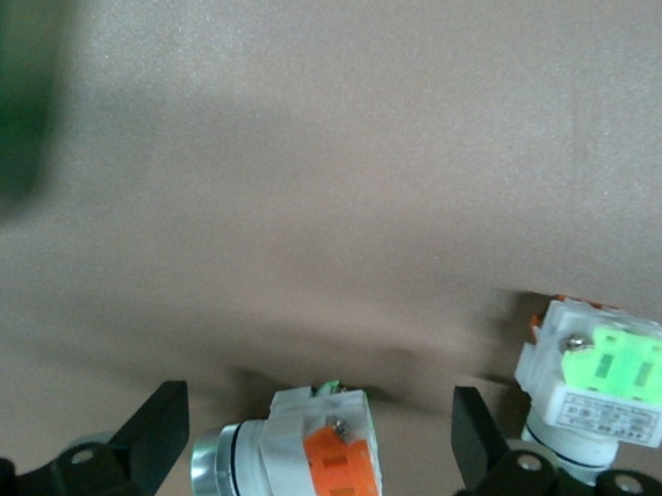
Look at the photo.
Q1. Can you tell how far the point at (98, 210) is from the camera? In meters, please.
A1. 0.160 meters

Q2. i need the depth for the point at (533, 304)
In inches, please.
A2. 6.1 inches

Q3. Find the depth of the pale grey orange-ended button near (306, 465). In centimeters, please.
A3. 14.5 centimeters

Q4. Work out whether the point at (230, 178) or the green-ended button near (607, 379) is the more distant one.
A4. the point at (230, 178)

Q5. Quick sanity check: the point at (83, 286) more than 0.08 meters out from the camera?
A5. yes

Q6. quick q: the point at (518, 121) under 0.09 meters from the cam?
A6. no

